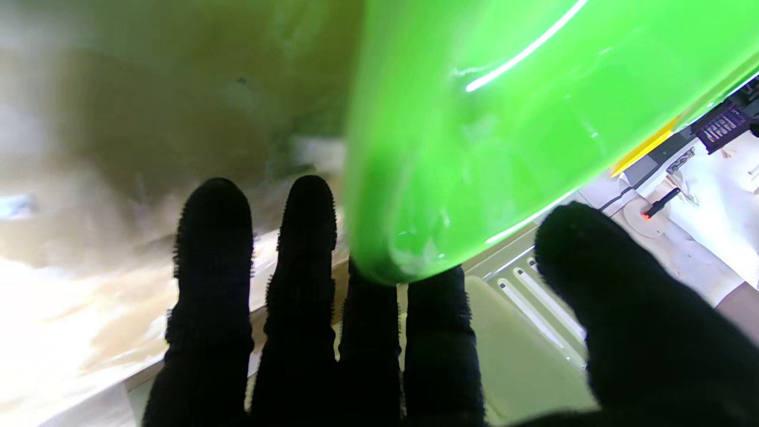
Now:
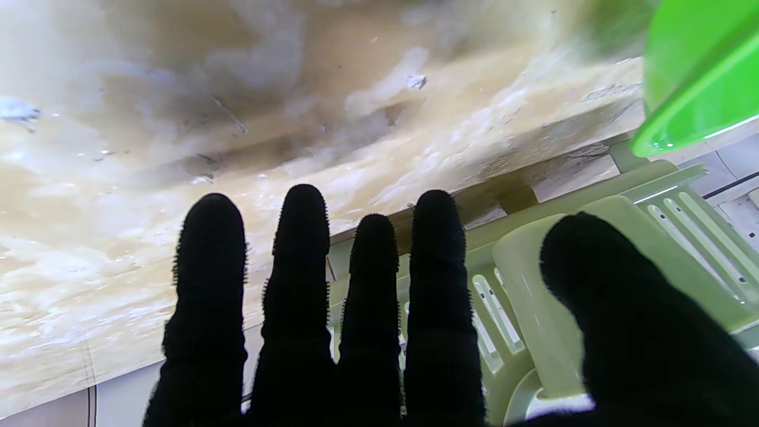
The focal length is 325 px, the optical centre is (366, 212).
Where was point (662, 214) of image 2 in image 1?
[531, 277]
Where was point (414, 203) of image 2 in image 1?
hidden
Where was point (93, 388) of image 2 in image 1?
out of view
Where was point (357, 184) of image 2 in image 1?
[80, 335]
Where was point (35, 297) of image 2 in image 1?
out of view
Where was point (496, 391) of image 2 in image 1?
out of view
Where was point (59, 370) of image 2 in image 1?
out of view
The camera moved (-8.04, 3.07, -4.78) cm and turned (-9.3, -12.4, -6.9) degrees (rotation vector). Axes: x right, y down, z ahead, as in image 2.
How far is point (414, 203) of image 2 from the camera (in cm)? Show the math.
Match in image 1: hidden, so can't triangulate
Depth by eye ≈ 27.0 cm
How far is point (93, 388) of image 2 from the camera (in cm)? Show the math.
Match in image 1: out of view, so can't triangulate
Depth by eye ≈ 55.3 cm
